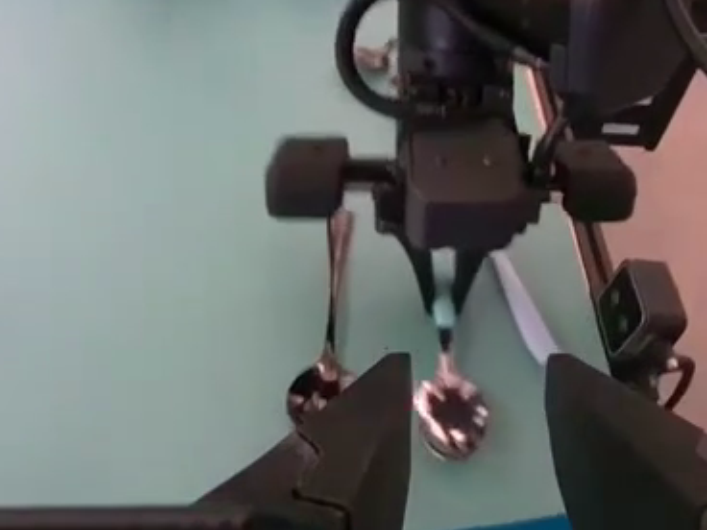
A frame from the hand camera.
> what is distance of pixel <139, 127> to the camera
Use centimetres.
About 47.4 centimetres
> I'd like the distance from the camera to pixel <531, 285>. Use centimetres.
About 38.9 centimetres
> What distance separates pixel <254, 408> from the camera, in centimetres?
About 33.5 centimetres
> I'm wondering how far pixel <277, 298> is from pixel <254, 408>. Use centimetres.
About 7.2 centimetres
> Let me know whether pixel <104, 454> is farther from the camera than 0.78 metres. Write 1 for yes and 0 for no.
0
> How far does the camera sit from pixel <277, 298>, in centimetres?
About 38.0 centimetres
